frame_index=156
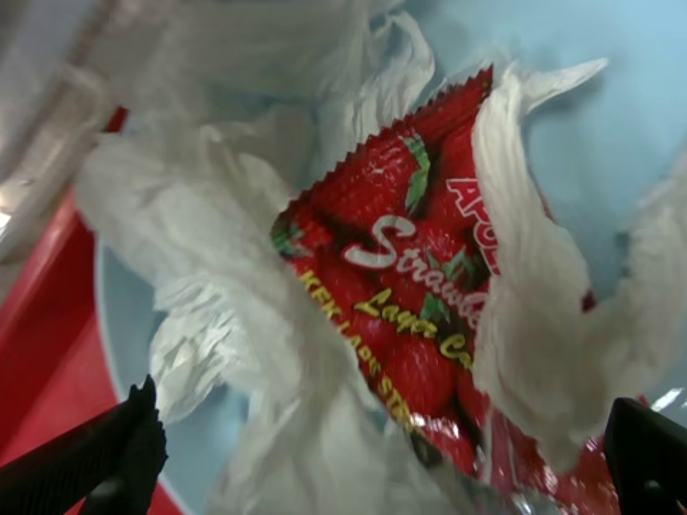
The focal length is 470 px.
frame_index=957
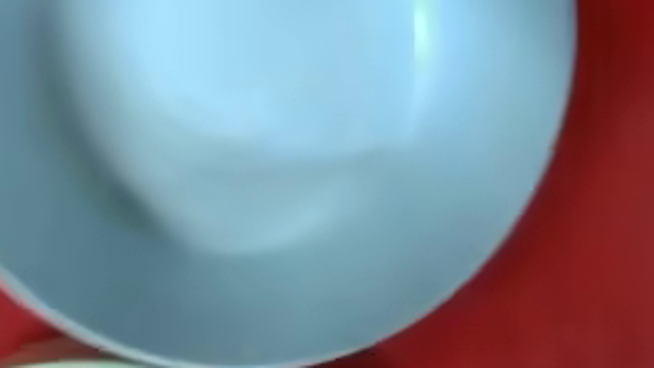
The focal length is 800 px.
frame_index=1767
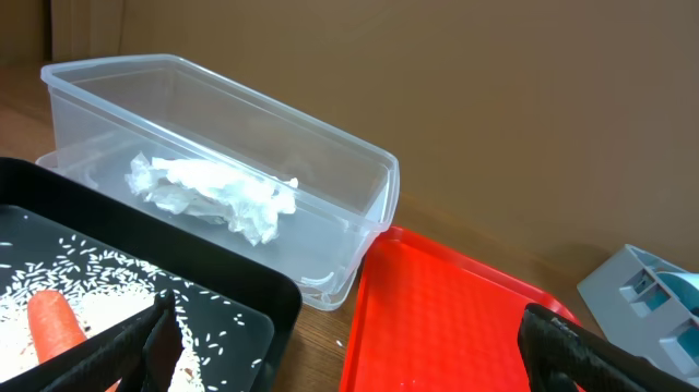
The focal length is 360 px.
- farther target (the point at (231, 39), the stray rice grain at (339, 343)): The point at (231, 39).
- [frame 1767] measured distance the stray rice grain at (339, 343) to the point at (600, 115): 50.0 cm.
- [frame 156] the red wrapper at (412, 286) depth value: 9.5 cm.
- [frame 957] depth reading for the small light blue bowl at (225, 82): 18.9 cm.
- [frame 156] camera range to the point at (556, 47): 9.8 cm.
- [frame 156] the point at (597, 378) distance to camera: 10.1 cm.
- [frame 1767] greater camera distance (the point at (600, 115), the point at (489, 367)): The point at (600, 115).
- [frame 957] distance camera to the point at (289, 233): 19.3 cm.
